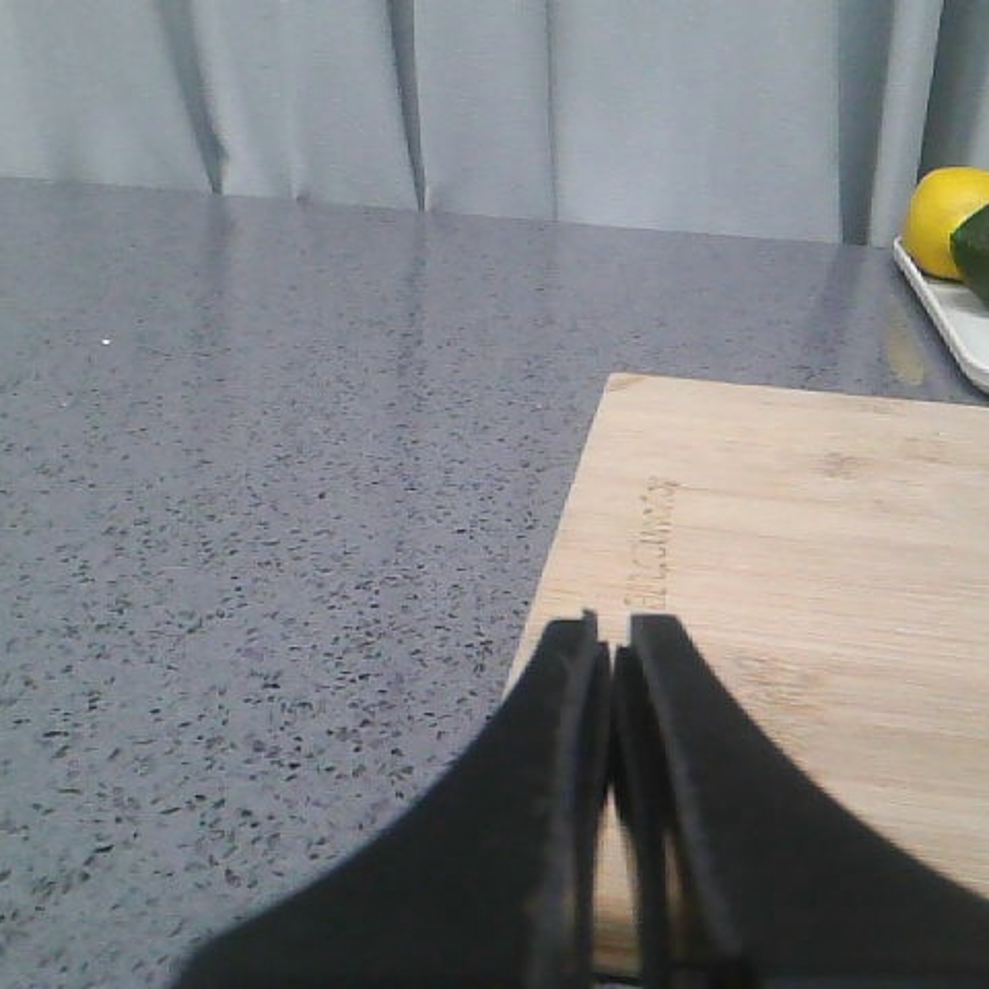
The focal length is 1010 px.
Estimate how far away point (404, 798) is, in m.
0.202
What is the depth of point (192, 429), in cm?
35.4
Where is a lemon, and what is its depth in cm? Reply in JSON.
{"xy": [950, 194], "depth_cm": 55.7}
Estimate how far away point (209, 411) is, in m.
0.369
